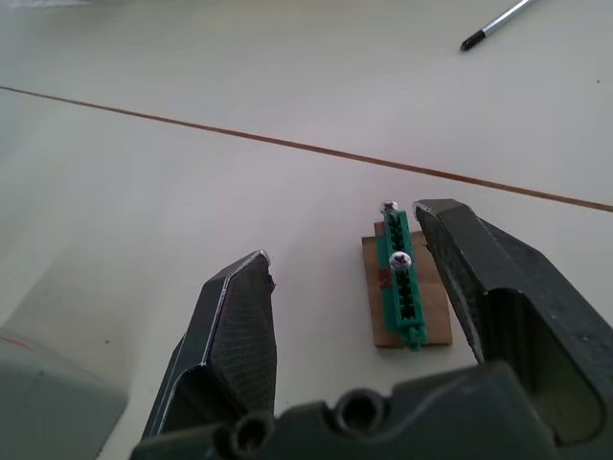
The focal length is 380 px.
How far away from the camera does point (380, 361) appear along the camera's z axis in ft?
0.36

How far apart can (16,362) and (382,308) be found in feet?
0.34

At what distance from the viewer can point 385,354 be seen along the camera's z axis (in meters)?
0.11

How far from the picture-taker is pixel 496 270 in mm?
64

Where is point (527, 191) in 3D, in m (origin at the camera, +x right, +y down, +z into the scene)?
(0.084, -0.014, 0.143)

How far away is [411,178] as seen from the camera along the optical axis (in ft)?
0.50

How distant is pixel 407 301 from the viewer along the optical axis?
0.357 ft

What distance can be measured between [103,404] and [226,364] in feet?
0.27

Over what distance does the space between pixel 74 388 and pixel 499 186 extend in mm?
164

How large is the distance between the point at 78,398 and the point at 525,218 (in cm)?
16.3

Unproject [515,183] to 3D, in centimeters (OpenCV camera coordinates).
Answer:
(8.2, -1.8, 14.7)

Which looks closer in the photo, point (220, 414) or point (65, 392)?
point (220, 414)

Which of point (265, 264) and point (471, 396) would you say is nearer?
point (471, 396)

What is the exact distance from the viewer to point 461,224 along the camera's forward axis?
8.0 centimetres

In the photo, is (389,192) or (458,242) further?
(389,192)

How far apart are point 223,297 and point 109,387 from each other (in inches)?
3.14

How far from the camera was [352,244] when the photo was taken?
13.7cm

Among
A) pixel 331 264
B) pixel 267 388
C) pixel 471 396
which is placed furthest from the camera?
pixel 331 264

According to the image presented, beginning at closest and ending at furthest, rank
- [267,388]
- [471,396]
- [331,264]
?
[471,396] → [267,388] → [331,264]

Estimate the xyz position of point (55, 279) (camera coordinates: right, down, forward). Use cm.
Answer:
(-11.9, 2.4, 17.2)

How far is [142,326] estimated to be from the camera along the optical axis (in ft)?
0.46

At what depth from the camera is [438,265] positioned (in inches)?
4.15
